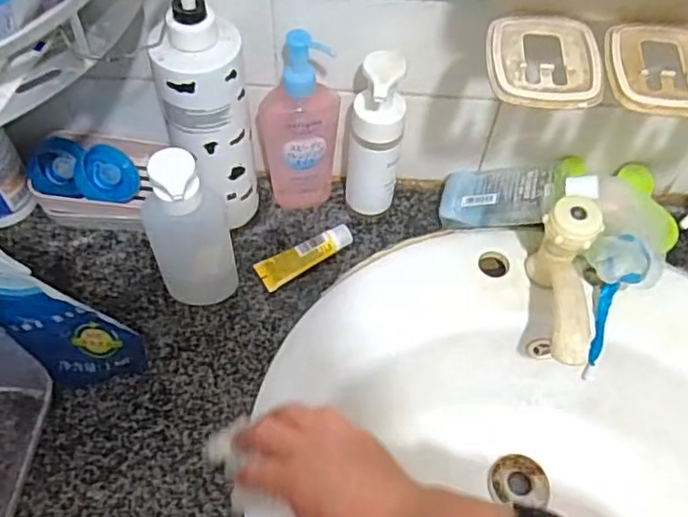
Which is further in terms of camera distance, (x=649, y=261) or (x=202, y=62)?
(x=649, y=261)

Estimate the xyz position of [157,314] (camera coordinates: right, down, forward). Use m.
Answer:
(-0.168, 0.050, 0.559)

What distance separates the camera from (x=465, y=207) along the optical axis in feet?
1.98

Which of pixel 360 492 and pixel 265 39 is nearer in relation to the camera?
pixel 360 492

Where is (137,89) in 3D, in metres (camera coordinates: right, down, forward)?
(-0.188, -0.154, 0.568)

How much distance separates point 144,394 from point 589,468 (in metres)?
0.42

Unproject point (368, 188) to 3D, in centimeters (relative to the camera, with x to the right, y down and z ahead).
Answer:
(2.3, -6.6, 59.4)

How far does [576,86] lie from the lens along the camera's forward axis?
38.8 cm

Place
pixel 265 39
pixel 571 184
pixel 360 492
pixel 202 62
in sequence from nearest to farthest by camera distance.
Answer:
pixel 360 492 → pixel 202 62 → pixel 265 39 → pixel 571 184

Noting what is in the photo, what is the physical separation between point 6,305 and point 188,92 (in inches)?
8.21

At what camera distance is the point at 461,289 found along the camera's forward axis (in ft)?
1.86

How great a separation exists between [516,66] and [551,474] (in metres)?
0.42

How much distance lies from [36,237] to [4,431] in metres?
0.19

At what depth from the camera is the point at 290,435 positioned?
0.42m

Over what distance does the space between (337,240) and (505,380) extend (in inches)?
8.51

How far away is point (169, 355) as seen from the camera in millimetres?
539

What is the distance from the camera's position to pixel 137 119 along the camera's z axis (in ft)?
1.96

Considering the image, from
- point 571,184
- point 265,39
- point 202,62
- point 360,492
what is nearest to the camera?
point 360,492

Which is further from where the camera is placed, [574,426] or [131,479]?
[574,426]

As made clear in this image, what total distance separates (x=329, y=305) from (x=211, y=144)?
0.17 meters

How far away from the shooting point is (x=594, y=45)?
15.77 inches

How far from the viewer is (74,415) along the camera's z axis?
50.6 centimetres

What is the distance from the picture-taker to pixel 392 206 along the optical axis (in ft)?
2.10
